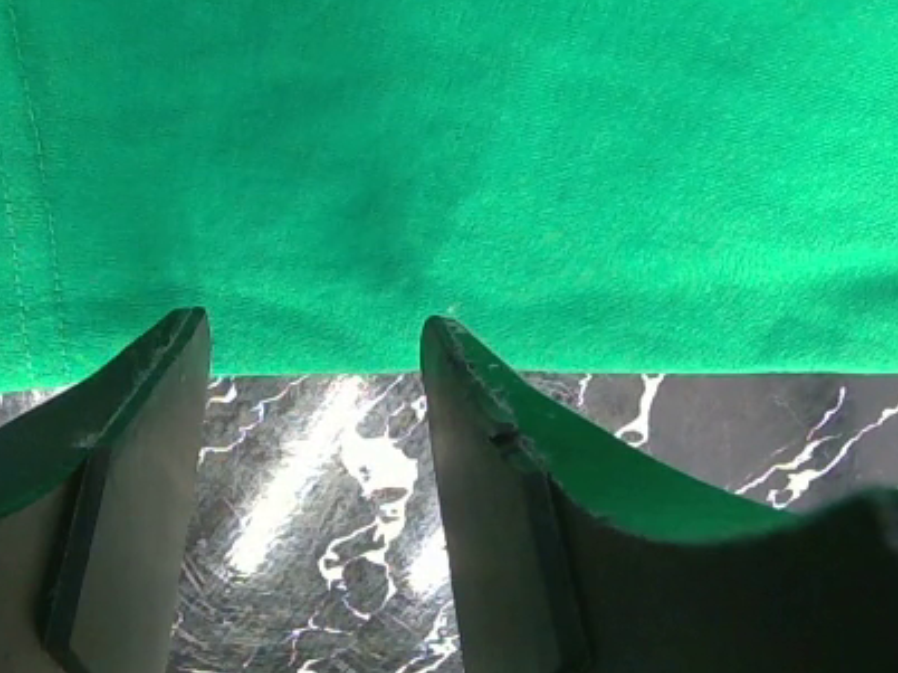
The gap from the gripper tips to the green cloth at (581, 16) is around 0.068m.
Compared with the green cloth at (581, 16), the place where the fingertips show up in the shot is lower.
